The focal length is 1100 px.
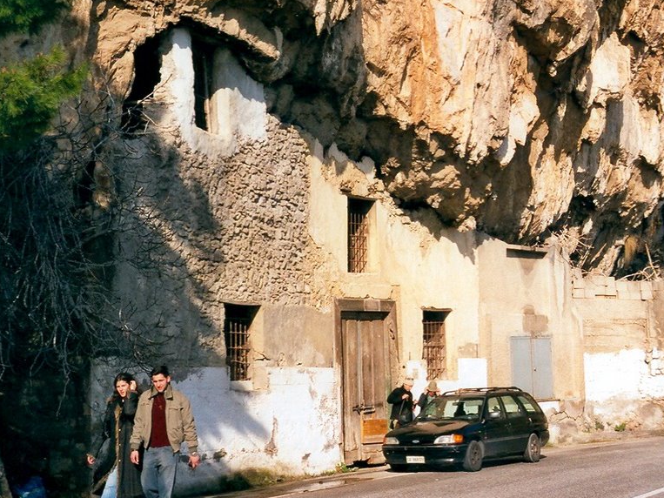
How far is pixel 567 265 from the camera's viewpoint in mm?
26899

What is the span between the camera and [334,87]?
19.8 m

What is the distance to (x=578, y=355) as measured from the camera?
26894mm

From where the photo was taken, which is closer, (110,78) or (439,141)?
(110,78)

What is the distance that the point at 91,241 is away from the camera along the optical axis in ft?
51.2

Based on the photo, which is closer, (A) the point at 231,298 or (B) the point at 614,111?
(A) the point at 231,298

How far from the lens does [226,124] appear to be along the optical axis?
18.2 m

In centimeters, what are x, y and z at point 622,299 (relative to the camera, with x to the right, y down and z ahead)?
(739, 127, 2798)

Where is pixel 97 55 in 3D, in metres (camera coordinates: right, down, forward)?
(-3.35, -2.77, 15.83)

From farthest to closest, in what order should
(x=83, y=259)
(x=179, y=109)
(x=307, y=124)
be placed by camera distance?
(x=307, y=124) > (x=179, y=109) > (x=83, y=259)

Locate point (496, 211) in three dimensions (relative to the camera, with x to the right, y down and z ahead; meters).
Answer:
(3.69, -0.85, 24.73)

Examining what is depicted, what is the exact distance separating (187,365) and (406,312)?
6835mm

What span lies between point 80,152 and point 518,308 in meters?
13.3

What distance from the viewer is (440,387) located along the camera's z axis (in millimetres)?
23413

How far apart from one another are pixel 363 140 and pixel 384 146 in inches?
24.1

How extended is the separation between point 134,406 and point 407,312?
1085 centimetres

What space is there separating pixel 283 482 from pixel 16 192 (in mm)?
7341

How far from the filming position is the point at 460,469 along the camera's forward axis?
1843cm

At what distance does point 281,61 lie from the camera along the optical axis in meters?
18.7

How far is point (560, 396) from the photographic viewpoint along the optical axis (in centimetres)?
2631

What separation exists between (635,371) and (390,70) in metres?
11.8

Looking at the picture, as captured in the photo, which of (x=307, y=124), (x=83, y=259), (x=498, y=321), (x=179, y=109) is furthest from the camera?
(x=498, y=321)

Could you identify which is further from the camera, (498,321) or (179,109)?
(498,321)
